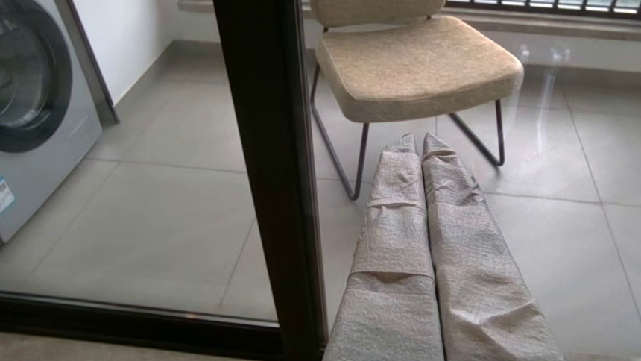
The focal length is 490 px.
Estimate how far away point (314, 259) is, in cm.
100.8
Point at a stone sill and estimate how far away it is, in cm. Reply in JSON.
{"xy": [491, 22], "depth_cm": 214.6}
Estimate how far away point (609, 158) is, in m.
1.877
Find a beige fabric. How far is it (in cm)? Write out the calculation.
Location: (422, 70)
Opposite edges: (330, 81), (512, 55)
Apparent size = √((512 - 330)² + (81 - 55)²) = 184 px
True size ≈ 62.6 cm
Distance = focal length · true size / apparent size = 490 · 62.6 / 184 = 166.7 cm
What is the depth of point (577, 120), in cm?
203.3
